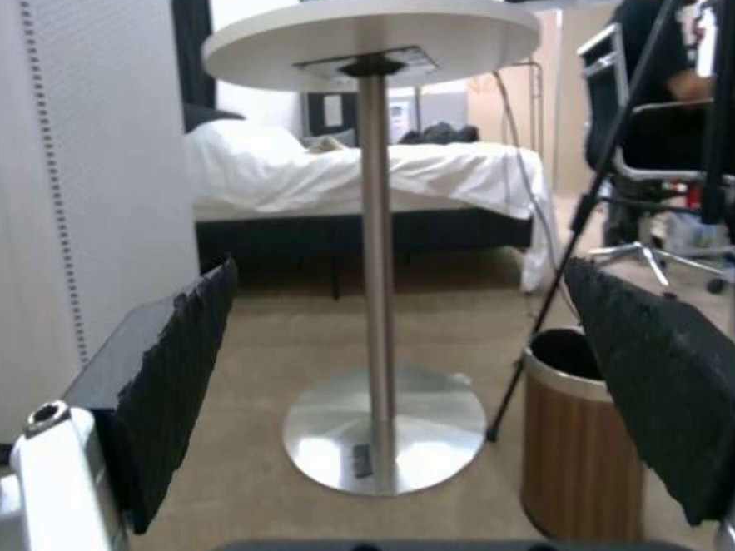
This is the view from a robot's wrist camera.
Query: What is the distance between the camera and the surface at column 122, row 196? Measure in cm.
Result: 109.6
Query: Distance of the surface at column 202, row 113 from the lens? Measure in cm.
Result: 238.8
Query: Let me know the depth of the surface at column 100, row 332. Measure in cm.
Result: 102.1
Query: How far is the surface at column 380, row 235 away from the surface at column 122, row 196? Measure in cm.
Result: 70.8
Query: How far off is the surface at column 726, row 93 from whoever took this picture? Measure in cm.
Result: 68.9
